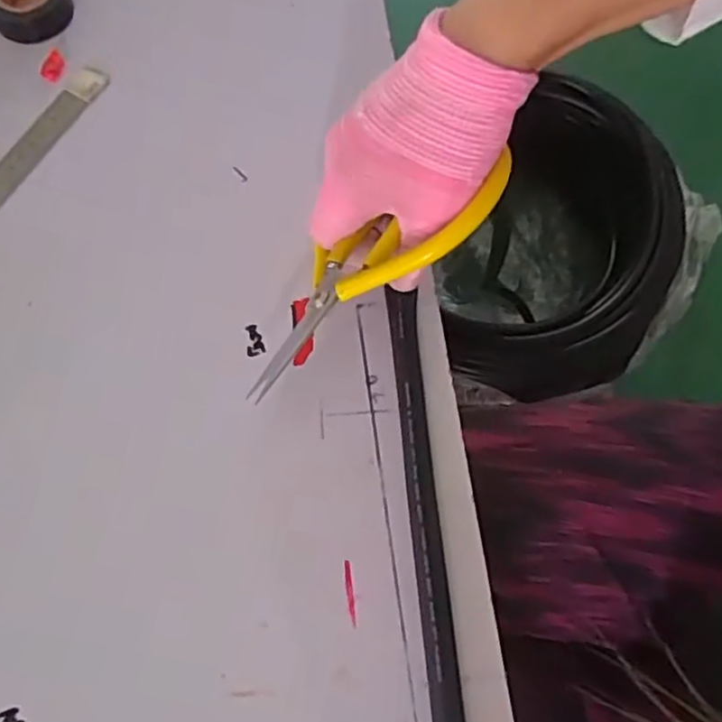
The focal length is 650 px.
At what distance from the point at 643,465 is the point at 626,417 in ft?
0.128

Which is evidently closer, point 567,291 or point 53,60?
point 53,60

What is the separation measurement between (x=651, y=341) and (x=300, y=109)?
74.5cm

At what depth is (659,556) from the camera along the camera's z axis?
403 mm

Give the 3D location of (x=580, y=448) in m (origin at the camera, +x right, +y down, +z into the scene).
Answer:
(0.135, 0.055, 0.423)

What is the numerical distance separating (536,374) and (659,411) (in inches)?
19.99

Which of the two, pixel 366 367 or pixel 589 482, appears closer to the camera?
pixel 366 367

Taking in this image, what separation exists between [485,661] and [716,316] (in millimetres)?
913

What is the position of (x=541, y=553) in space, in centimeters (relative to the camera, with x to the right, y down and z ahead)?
(10.5, 11.5, 39.9)

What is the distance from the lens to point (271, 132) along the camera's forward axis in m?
0.532

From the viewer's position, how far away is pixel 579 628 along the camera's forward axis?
1.349 ft

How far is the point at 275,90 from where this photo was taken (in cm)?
50.9

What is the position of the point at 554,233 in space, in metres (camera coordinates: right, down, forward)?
(0.338, -0.225, 1.209)

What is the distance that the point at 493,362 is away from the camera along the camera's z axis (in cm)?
94.1

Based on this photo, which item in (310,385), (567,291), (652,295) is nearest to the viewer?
(310,385)

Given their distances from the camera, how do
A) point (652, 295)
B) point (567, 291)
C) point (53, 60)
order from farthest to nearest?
point (567, 291)
point (652, 295)
point (53, 60)

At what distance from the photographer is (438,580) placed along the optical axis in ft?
0.986

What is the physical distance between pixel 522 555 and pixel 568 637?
6.7cm

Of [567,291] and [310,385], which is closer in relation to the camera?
[310,385]

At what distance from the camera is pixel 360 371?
0.344 metres

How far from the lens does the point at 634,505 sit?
0.407 m

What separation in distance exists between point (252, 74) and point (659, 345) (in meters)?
0.794

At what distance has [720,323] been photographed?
1050mm
